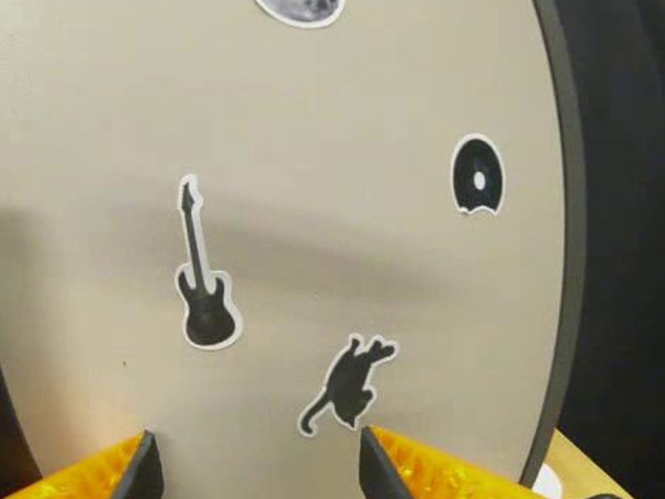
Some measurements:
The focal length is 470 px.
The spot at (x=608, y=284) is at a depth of 77.2cm.
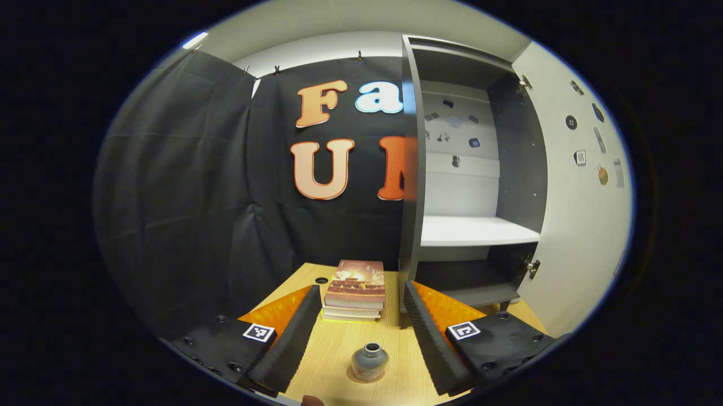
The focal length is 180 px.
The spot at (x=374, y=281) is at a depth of 51.6cm.
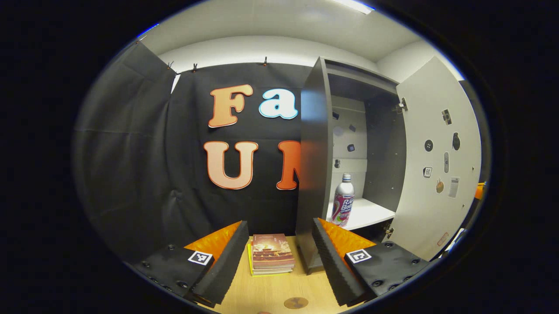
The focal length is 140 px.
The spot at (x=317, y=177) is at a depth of 41.5cm.
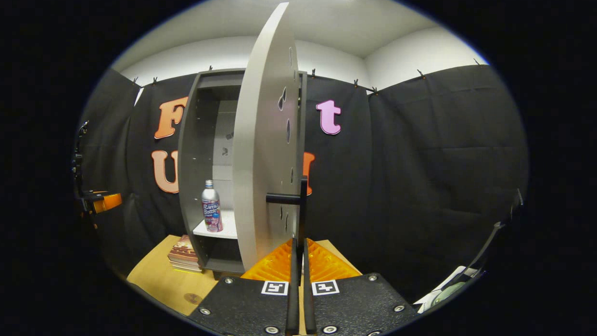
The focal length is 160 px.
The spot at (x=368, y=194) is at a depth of 101.3cm.
